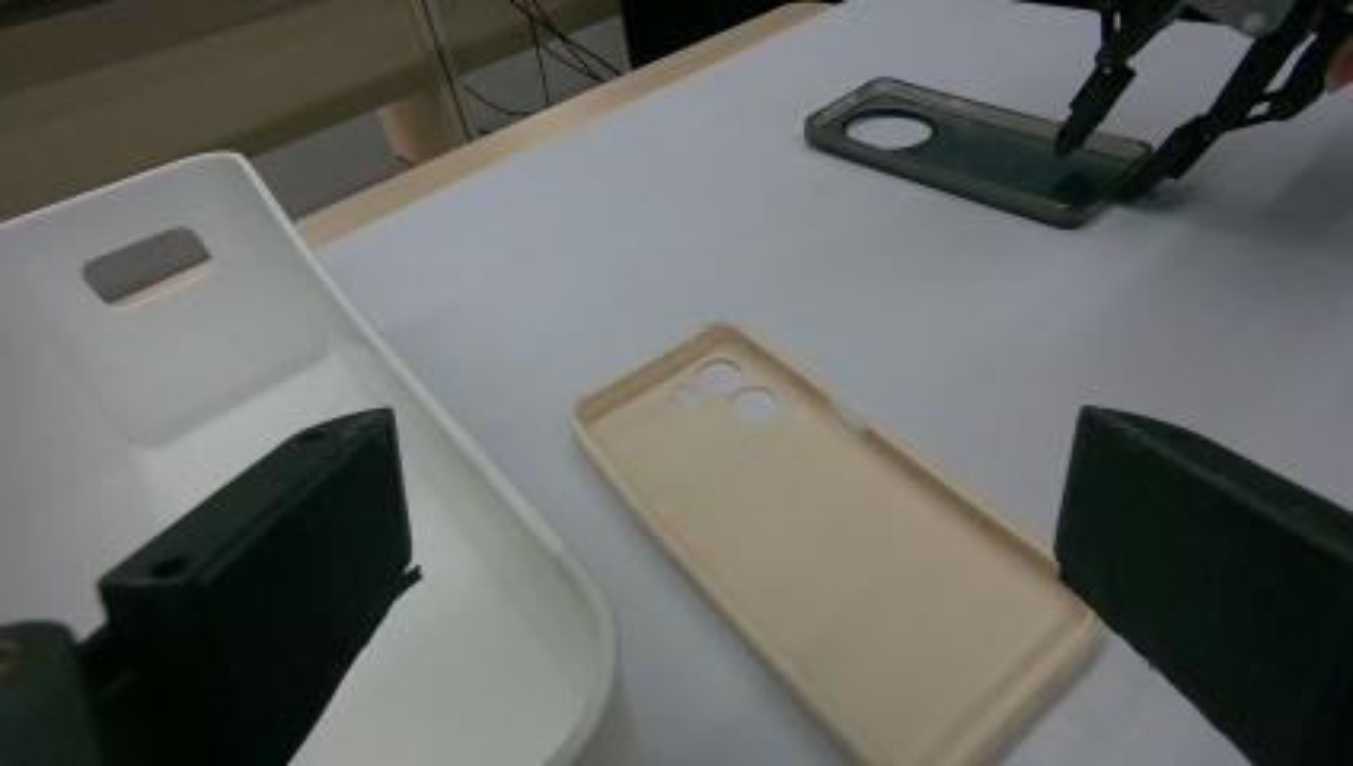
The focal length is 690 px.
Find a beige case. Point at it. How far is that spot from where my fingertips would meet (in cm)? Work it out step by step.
Where the fingertips would meet: pixel (738, 423), depth ≈ 11.2 cm
Beige case: pixel (898, 601), depth ≈ 19.3 cm
Ahead = object depth - fingertip depth = 19.3 - 11.2 = 8.1 cm
Right of the fingertips ≈ 5.2 cm
Down from the fingertips ≈ 5.5 cm
Straight-line distance = √(ahead² + right² + down²) = √(8.1² + 5.2² + 5.5²) = 11.1 cm
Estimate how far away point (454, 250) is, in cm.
37.3
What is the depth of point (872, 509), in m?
0.216
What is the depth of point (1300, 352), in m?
0.244
